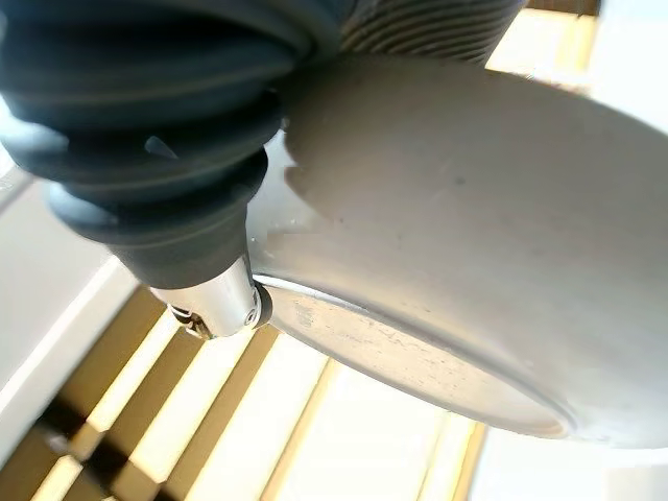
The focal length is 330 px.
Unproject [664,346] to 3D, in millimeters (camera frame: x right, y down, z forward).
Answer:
(77, 18, 72)

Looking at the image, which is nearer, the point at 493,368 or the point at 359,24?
the point at 359,24

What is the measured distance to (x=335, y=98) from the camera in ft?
0.22

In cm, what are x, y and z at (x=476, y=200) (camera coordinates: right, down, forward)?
(3.3, -1.4, 6.9)

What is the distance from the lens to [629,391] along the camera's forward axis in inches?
3.28

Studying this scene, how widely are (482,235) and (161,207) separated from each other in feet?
0.22

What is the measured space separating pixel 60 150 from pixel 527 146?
0.254 ft

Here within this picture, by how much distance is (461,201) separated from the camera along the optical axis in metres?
0.07

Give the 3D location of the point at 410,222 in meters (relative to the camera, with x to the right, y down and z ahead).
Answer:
(0.022, -0.010, 0.077)

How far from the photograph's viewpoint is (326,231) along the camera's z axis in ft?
0.28

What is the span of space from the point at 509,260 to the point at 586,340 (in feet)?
0.09

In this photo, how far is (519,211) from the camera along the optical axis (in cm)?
6.8

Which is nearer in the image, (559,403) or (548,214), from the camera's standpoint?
(548,214)

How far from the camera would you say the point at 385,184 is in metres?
0.07

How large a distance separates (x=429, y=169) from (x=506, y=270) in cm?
3.0

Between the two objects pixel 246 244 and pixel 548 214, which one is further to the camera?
pixel 246 244

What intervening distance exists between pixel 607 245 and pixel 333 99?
6.2 centimetres

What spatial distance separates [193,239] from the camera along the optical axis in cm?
7.2

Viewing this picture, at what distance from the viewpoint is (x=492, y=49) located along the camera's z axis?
74 millimetres

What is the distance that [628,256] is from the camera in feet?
0.21

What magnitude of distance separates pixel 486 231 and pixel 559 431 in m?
0.10
